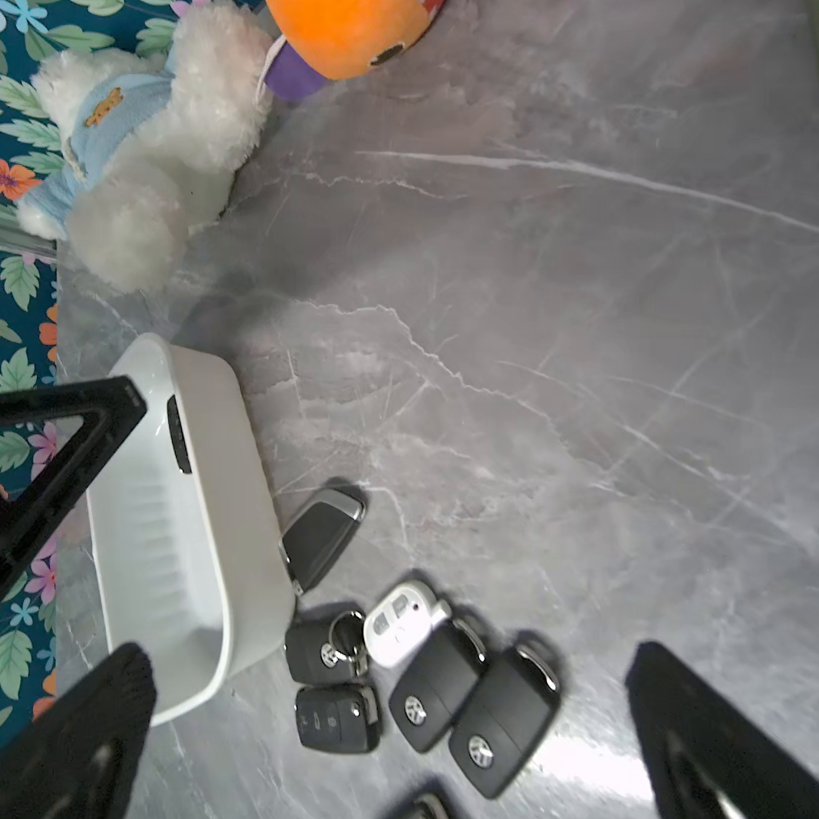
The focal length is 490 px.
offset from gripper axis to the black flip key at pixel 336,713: Left by 2.1 centimeters / down by 20.0 centimeters
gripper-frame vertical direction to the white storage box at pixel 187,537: Down
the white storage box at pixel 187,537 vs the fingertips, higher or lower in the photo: Higher
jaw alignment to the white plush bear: Left by 16.0 centimeters / up by 9.4 centimeters
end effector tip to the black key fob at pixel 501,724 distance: 17.3 centimeters
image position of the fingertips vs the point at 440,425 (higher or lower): Lower
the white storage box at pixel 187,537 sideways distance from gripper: Left by 16.2 centimeters
